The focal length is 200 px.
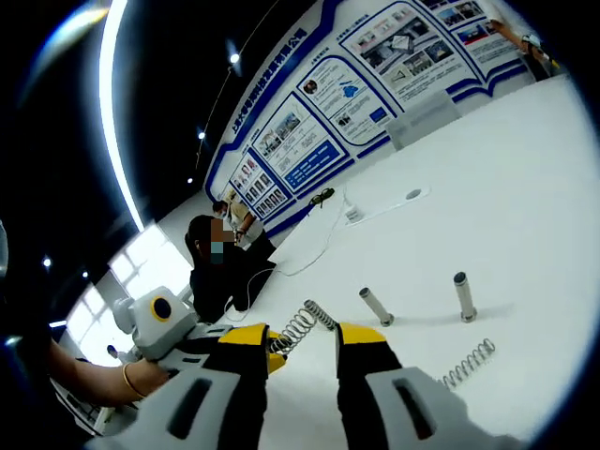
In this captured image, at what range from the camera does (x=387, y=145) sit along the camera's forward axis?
6.153 feet

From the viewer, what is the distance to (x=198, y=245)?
2.558 ft

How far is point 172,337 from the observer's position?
15.0 cm

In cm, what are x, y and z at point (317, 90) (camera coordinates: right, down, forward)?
(15.7, -160.7, 181.7)

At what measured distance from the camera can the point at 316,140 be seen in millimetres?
2283

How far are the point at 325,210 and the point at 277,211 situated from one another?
2778 millimetres

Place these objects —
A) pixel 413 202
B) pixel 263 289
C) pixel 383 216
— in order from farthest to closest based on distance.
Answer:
pixel 263 289 > pixel 383 216 > pixel 413 202

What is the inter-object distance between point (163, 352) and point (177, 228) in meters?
4.87

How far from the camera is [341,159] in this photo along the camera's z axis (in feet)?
7.53

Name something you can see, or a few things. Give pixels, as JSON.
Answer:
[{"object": "loose spring", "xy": [469, 360]}]

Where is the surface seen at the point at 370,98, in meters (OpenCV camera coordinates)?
(0.692, -1.372, 1.609)

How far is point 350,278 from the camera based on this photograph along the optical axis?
326 mm

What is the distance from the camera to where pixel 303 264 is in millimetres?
537

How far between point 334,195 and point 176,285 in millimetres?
4262

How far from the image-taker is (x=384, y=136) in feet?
5.96

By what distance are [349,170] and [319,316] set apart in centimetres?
234.3

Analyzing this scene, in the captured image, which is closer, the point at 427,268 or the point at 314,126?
the point at 427,268

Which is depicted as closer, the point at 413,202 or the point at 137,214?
the point at 413,202
